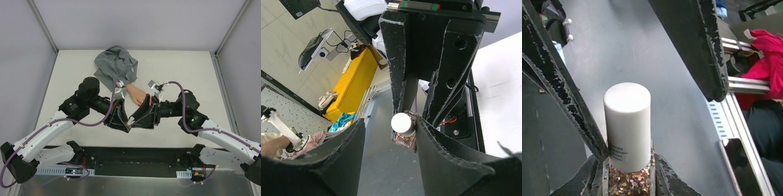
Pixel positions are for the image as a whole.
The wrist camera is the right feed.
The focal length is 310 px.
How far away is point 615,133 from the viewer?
0.342 feet

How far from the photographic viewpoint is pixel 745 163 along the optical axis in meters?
0.690

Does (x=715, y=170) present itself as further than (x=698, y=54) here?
Yes

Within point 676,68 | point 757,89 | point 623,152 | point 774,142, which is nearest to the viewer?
point 623,152

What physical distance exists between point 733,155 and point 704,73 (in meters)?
0.600

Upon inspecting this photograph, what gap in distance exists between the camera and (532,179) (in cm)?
39.7

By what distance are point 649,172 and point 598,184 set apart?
2.3 centimetres

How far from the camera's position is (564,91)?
98 mm

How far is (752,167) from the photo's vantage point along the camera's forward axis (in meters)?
0.699

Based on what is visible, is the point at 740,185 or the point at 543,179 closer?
the point at 543,179

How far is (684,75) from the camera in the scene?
72.1 cm

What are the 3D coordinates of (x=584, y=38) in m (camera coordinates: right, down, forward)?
(-0.129, -0.111, 0.589)

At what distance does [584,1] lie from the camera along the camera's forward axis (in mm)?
640

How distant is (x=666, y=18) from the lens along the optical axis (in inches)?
4.93

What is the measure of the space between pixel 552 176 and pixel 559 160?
0.028m

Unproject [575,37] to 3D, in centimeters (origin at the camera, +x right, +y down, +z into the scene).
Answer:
(-14.4, -11.2, 57.8)

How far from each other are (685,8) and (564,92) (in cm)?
4.9
